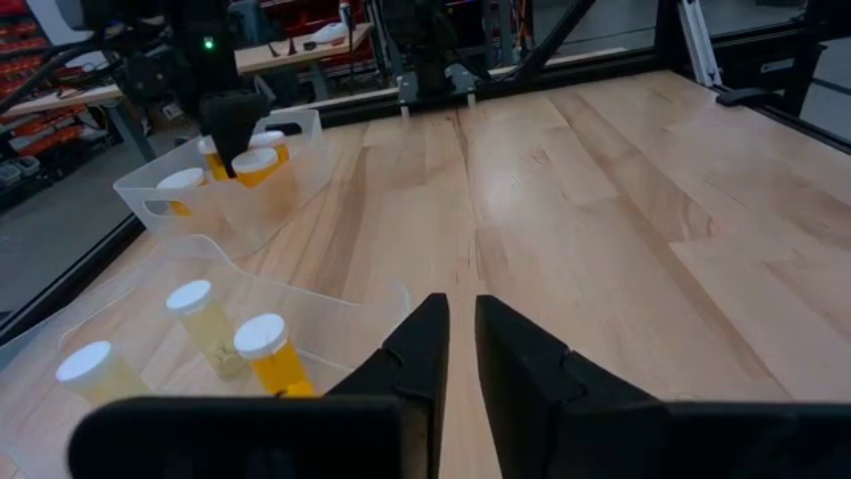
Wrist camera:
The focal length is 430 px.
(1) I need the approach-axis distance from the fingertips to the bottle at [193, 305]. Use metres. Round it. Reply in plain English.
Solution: Roughly 0.13m ahead of the tips.
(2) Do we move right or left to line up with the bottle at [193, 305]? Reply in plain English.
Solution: For the bottle at [193, 305], it's left.
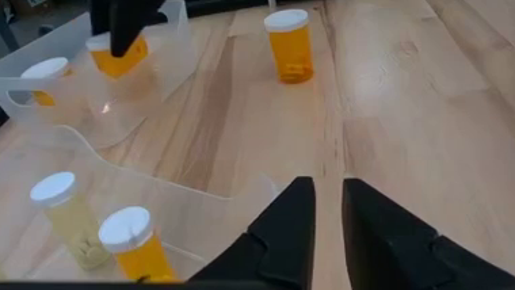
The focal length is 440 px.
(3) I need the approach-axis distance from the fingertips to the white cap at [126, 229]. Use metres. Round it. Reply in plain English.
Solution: Roughly 0.09m ahead of the tips.
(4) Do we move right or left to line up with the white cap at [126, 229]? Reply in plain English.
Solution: For the white cap at [126, 229], it's left.
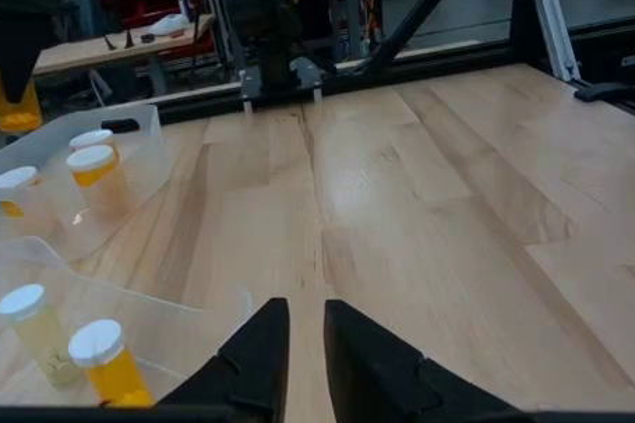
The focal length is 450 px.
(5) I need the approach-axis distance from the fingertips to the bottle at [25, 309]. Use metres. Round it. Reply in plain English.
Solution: Roughly 0.13m ahead of the tips.
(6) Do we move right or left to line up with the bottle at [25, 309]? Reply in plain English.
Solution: For the bottle at [25, 309], it's left.
